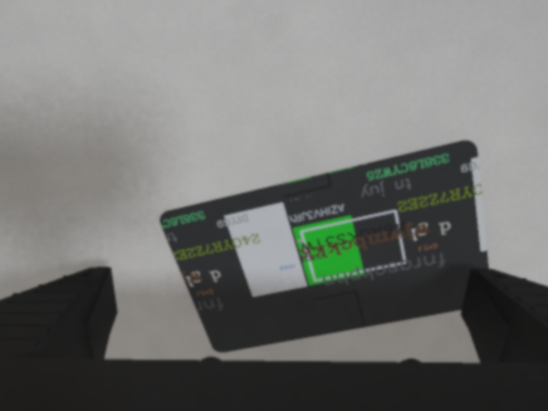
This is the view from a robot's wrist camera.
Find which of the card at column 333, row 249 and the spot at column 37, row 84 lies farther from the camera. the card at column 333, row 249
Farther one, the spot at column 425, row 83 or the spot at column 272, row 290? the spot at column 272, row 290
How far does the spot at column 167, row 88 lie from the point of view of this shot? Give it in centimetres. 13.1 cm
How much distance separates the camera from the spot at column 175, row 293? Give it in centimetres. 16.2 cm
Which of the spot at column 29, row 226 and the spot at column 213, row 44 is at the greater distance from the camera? the spot at column 29, row 226
